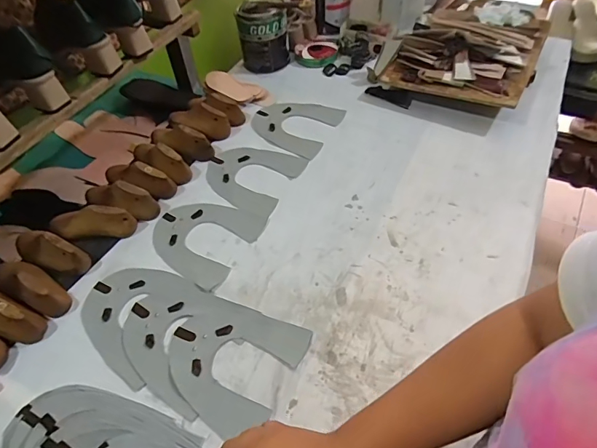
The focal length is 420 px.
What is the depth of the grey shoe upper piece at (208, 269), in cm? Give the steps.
Opposite edges: (237, 208), (183, 277)
Physical size ≈ 13.8 cm
Size in pixels = √((237 - 183)² + (277 - 208)²) = 88 px
Distance = focal length · physical size / size in pixels = 420 · 13.8 / 88 = 65.9 cm
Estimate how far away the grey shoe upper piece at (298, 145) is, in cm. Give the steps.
Opposite edges: (251, 120), (342, 120)
Physical size ≈ 18.0 cm
Size in pixels = 342 - 251 = 91 px
Distance = focal length · physical size / size in pixels = 420 · 18.0 / 91 = 83.1 cm
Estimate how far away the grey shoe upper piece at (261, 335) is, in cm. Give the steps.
Opposite edges: (286, 322), (220, 437)
Physical size ≈ 16.8 cm
Size in pixels = √((286 - 220)² + (437 - 322)²) = 133 px
Distance = focal length · physical size / size in pixels = 420 · 16.8 / 133 = 53.1 cm
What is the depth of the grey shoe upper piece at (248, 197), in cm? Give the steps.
Opposite edges: (279, 152), (238, 208)
Physical size ≈ 12.4 cm
Size in pixels = √((279 - 238)² + (208 - 152)²) = 69 px
Distance = focal length · physical size / size in pixels = 420 · 12.4 / 69 = 75.5 cm
